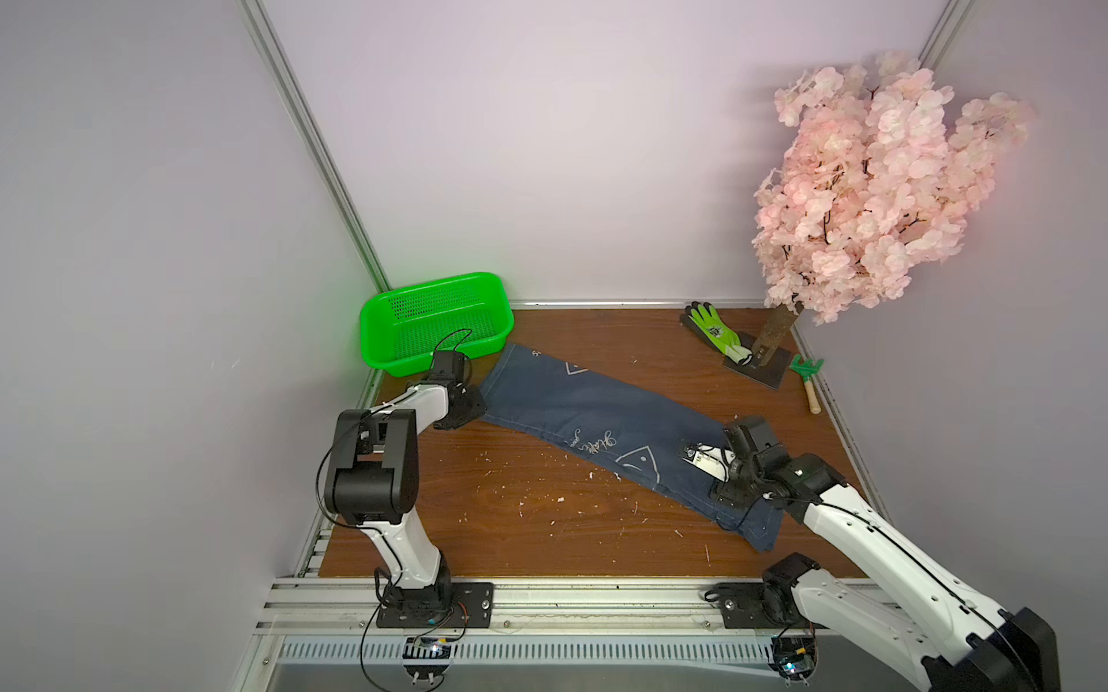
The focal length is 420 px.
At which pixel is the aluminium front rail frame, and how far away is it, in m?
(534, 619), 0.743 m
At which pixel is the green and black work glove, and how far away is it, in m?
(733, 346), 1.104 m
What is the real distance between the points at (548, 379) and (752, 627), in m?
0.653
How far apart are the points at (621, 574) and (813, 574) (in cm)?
32.0
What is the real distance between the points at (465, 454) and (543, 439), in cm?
17.8
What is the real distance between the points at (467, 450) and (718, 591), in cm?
57.3
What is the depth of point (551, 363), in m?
1.092
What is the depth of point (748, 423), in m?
0.618
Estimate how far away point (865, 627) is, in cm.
52.6
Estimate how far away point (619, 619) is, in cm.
74.0
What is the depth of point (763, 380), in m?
1.061
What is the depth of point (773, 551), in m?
0.807
